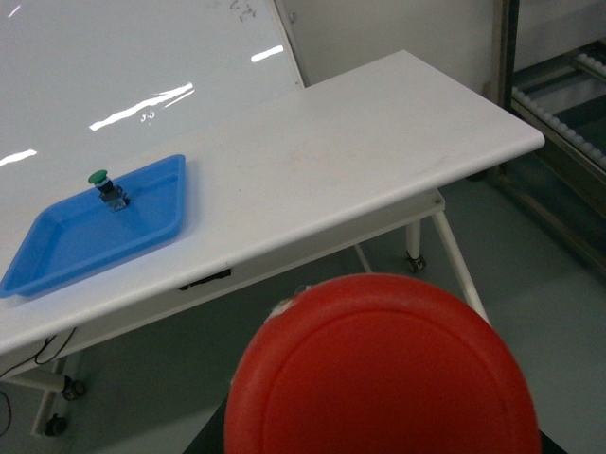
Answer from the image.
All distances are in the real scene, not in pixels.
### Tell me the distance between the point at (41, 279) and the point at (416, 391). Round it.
approximately 68 cm

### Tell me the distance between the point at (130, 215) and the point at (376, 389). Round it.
approximately 73 cm

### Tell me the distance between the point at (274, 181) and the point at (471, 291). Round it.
approximately 60 cm

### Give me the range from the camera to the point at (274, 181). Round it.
approximately 65 cm

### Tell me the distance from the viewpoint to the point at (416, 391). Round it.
approximately 7 cm

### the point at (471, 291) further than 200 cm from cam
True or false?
false

